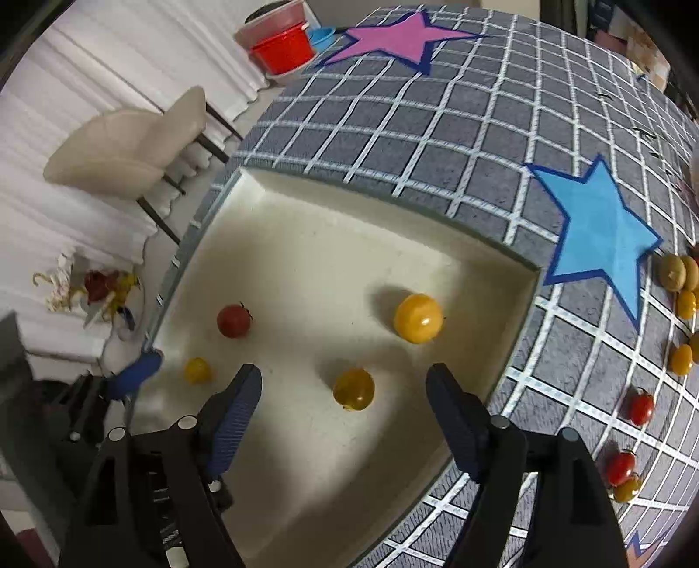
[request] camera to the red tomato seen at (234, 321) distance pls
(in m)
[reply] 0.163 metres
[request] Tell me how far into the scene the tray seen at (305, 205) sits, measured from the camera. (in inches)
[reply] 7.4 inches
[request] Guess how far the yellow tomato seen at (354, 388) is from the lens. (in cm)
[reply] 12.8 centimetres
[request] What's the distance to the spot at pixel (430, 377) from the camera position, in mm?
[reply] 103 millimetres
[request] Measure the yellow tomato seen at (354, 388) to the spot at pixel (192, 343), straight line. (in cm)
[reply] 14.5 centimetres
